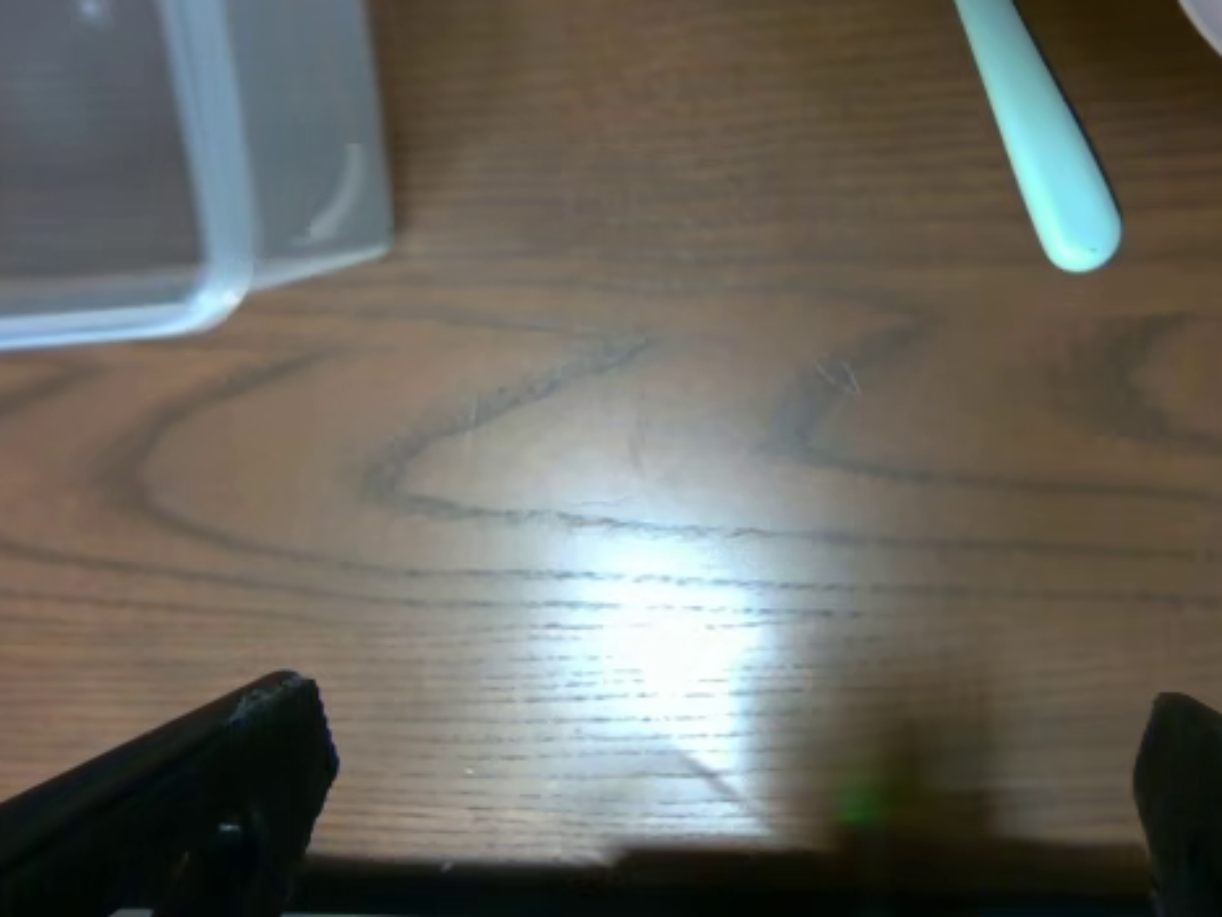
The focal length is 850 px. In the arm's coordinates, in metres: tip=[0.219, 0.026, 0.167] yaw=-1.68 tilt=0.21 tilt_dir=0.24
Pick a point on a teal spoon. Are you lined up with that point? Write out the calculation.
Teal spoon: pixel (1061, 184)
Where the gripper would land: (764, 424)
Error right in the picture: about 0.082 m
Error up in the picture: about 0.072 m
Picture right, in the arm's axes = (cos(yaw), sin(yaw)) = (cos(-1.68), sin(-1.68)) = (-0.109, -0.994)
Picture up, in the arm's axes = (-sin(yaw), cos(yaw)) = (0.994, -0.109)
Move = error right * picture right + error up * picture up = 0.082 * (-0.109, -0.994) + 0.072 * (0.994, -0.109) = (0.063, -0.089) m
Goal = tip + move = (0.219, 0.026) + (0.063, -0.089) = (0.282, -0.063) m
Distance to move = sqrt(0.063^2 + (-0.089)^2) = 0.109 m
Lined up (within 0.02 m)? 0.109 >= 0.02, so no
